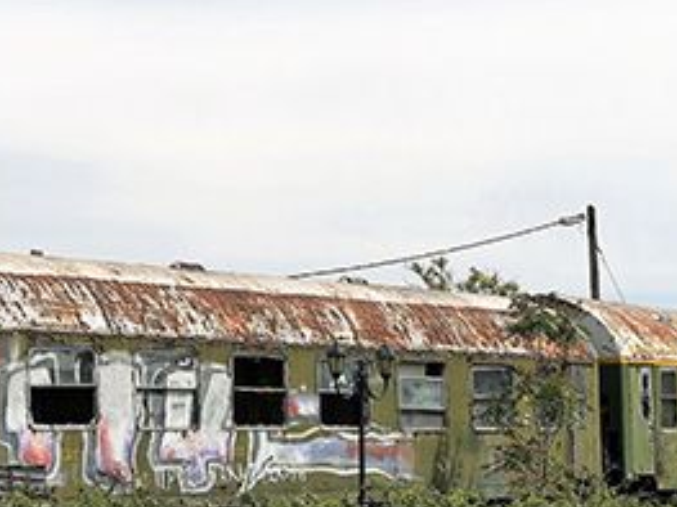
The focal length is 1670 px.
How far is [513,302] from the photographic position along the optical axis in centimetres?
2073

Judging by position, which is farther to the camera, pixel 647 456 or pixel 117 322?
pixel 647 456

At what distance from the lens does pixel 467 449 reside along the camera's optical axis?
18.8 metres

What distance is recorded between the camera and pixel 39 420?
1457 centimetres

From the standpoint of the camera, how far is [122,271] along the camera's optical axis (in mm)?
16136

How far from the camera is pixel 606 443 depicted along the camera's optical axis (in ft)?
68.5

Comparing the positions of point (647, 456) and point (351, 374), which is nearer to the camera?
point (351, 374)

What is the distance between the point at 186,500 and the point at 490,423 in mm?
4744

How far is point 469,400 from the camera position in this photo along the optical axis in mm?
18974

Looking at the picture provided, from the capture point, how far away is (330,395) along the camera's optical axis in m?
17.2

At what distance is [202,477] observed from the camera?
51.8 feet

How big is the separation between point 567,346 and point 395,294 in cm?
265

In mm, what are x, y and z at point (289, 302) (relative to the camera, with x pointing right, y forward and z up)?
(-506, 17339, -508)

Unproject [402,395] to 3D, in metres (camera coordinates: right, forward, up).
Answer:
(0.70, 18.04, -1.53)

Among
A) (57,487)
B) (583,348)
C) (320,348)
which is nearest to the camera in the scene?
(57,487)

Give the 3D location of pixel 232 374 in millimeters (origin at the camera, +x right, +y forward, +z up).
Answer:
(-1024, 16217, -1174)

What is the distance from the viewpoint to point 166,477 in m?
15.5

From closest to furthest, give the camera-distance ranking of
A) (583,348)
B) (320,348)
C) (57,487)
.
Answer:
(57,487) → (320,348) → (583,348)

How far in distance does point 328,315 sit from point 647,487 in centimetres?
601

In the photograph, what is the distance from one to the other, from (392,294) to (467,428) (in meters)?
1.74

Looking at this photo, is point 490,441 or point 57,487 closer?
point 57,487

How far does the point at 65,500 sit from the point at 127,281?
2.37 m

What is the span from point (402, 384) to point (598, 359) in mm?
3840
